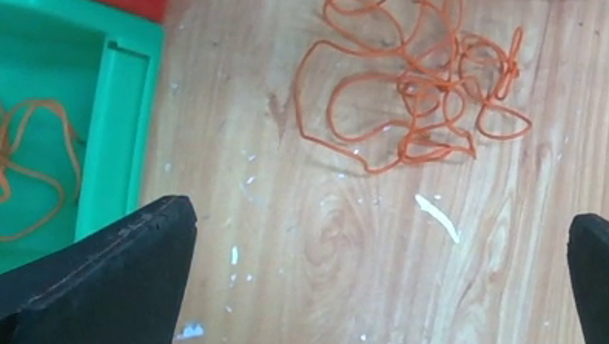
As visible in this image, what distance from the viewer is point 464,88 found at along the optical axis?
35.0 centimetres

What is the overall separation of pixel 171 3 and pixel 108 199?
10.4cm

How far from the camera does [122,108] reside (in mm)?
293

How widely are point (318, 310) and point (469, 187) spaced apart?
102 mm

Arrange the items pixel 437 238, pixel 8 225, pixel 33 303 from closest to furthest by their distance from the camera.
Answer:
pixel 33 303
pixel 8 225
pixel 437 238

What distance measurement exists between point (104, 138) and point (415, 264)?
167mm

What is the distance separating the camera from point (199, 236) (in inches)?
13.30

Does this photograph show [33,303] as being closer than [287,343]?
Yes

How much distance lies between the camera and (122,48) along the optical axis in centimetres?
28.7

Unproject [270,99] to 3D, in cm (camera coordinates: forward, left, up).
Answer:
(34.0, 1.6, 3.7)

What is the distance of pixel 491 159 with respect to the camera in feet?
1.157

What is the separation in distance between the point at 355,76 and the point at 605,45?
146mm

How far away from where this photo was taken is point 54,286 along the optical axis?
0.098 meters

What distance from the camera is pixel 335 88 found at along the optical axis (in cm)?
34.3

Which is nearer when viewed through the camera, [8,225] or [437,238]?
[8,225]

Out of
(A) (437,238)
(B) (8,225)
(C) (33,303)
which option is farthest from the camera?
(A) (437,238)

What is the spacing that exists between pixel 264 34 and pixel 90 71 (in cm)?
8.5

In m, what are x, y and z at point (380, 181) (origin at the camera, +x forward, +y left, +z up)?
(0.347, -0.040, -0.005)

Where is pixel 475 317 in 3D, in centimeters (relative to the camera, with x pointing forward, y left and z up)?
(35.4, -9.3, -7.8)

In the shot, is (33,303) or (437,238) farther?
(437,238)

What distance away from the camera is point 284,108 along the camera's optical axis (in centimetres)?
34.1

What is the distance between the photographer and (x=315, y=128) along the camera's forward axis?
34.2 cm

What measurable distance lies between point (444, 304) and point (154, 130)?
174mm
